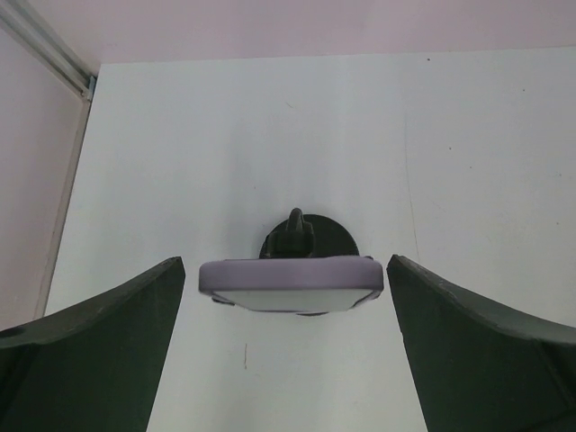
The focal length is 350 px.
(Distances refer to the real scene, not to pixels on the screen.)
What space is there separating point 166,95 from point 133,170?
4.57 inches

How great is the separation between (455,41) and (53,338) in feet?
1.691

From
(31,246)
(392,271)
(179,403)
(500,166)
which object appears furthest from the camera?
(31,246)

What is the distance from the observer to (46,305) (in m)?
0.416

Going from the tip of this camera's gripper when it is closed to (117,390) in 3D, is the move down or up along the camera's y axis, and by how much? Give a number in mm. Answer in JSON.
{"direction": "down", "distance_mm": 28}

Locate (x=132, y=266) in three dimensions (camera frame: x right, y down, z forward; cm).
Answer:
(-18.9, 5.7, 41.8)

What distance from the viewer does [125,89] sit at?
495mm

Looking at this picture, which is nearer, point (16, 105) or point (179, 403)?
point (179, 403)

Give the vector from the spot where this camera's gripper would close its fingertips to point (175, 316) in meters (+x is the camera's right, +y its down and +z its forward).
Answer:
(-0.044, 0.021, -0.010)

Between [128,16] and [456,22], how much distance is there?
397 millimetres

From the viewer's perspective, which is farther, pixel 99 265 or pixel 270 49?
pixel 270 49

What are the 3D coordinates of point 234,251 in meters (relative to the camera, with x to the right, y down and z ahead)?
(-0.066, 0.038, 0.413)

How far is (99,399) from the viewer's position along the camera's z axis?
85mm

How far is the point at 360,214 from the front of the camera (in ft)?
1.351

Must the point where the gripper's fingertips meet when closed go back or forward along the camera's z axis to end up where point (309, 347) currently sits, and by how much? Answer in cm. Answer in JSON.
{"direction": "forward", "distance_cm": 22.5}

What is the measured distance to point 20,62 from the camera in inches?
17.05

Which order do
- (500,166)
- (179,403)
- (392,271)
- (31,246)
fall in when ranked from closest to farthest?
(392,271)
(179,403)
(500,166)
(31,246)

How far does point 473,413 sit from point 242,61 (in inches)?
19.61

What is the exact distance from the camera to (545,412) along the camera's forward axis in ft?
0.205

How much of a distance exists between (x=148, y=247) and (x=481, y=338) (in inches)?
15.99

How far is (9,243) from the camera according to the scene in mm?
418

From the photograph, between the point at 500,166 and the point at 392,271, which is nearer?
the point at 392,271

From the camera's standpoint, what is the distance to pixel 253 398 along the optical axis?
0.365 metres

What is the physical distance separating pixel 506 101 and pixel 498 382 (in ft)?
1.516

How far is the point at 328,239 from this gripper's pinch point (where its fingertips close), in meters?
0.246

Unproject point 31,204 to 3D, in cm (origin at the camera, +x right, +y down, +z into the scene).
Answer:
(-33.5, -1.8, 44.9)

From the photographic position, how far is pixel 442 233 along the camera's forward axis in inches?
15.59
